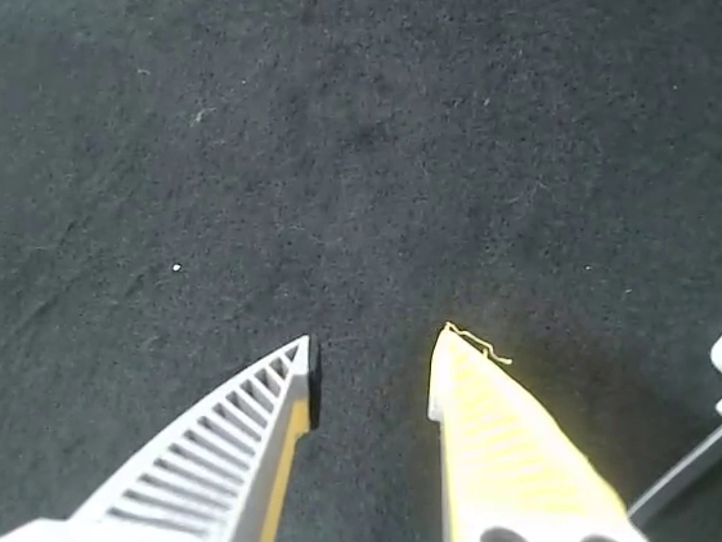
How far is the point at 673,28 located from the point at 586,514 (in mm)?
138

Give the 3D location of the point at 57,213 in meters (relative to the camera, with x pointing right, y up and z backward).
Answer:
(-0.104, 0.020, -0.199)

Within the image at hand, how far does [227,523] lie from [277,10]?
0.173 m

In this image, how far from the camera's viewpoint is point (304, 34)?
0.194 metres

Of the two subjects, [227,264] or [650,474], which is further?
[227,264]

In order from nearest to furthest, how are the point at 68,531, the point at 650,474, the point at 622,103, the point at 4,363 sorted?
the point at 68,531 → the point at 650,474 → the point at 622,103 → the point at 4,363

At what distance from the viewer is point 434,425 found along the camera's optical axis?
0.484ft

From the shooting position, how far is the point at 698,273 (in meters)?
0.141

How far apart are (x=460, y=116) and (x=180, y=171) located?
0.091 meters

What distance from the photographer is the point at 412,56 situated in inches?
7.10

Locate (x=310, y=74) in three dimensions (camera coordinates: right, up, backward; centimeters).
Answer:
(-1.6, 6.4, -18.9)

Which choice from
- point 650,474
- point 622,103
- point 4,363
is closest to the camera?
point 650,474

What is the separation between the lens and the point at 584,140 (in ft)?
0.518

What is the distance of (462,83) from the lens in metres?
0.173

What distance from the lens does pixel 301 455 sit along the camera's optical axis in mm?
154

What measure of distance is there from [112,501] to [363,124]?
0.128m

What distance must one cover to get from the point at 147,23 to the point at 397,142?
0.367ft

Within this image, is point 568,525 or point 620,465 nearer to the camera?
point 568,525

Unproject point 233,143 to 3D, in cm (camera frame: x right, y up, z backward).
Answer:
(-4.1, 4.1, -18.9)

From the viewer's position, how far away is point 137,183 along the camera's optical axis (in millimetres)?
194

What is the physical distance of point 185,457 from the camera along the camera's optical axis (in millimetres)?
92

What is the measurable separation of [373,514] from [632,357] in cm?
7.4

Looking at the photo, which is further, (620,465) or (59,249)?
(59,249)
